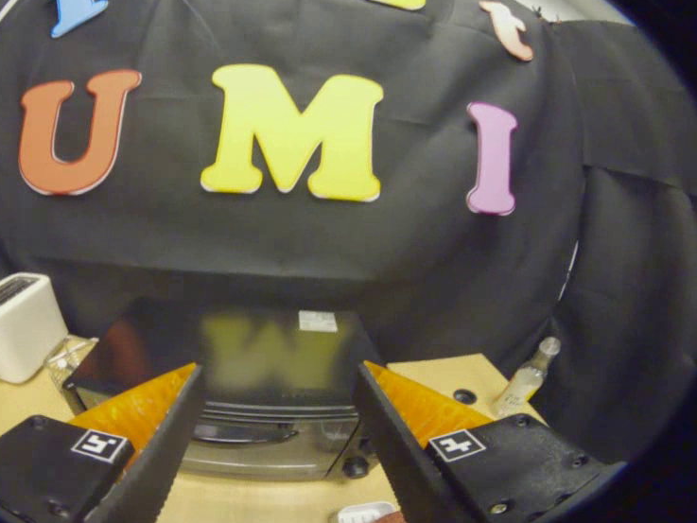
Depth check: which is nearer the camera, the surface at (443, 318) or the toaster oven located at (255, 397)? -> The toaster oven located at (255, 397).
